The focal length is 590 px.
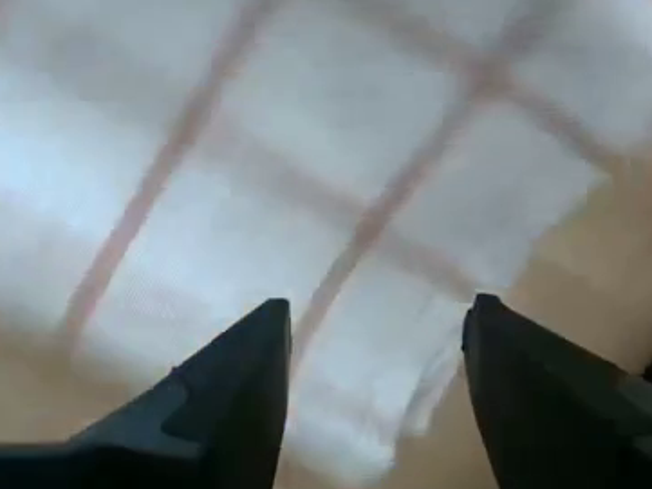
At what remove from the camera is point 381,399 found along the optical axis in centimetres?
22.6

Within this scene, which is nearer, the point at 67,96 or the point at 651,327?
the point at 67,96

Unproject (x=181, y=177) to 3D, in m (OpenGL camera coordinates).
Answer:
(-0.047, 0.022, -0.188)

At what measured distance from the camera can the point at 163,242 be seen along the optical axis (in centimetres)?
19.6

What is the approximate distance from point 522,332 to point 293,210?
0.116 m

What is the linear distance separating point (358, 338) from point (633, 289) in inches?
4.01

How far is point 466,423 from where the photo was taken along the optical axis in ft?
0.765

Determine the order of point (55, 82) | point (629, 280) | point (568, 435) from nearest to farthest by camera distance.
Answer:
point (568, 435), point (55, 82), point (629, 280)

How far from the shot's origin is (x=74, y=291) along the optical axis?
7.94 inches

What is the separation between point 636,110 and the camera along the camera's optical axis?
0.610ft

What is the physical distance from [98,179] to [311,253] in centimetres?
7.3

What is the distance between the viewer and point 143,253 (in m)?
0.197

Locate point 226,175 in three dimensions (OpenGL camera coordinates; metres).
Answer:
(-0.032, 0.022, -0.188)

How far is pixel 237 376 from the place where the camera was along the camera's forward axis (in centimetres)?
7.2

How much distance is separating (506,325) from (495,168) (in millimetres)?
112

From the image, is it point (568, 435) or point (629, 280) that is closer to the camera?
point (568, 435)

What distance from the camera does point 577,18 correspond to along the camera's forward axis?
0.570 ft

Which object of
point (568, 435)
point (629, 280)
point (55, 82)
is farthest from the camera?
point (629, 280)

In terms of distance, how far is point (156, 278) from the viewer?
0.201 m

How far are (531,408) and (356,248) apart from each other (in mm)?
125

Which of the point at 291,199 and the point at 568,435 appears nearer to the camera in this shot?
the point at 568,435

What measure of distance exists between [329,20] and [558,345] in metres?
0.123

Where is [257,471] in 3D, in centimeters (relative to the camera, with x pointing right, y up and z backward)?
(-0.9, -3.0, -7.9)
